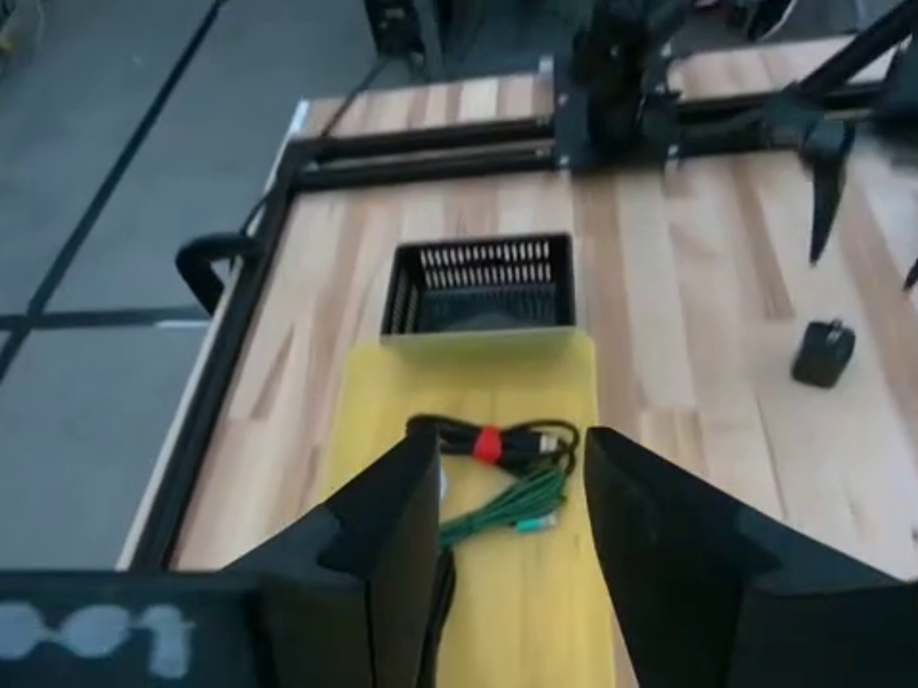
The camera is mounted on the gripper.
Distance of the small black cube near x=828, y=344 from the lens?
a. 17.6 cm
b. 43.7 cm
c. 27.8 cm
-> b.
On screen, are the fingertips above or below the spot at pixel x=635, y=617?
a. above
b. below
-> a.
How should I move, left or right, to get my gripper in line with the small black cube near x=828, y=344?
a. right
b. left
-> a.
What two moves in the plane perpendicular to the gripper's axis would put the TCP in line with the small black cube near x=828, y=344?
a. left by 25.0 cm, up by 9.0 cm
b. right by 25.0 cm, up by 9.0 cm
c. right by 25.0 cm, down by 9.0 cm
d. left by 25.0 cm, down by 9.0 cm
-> c.
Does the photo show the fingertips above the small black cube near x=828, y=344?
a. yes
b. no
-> b.
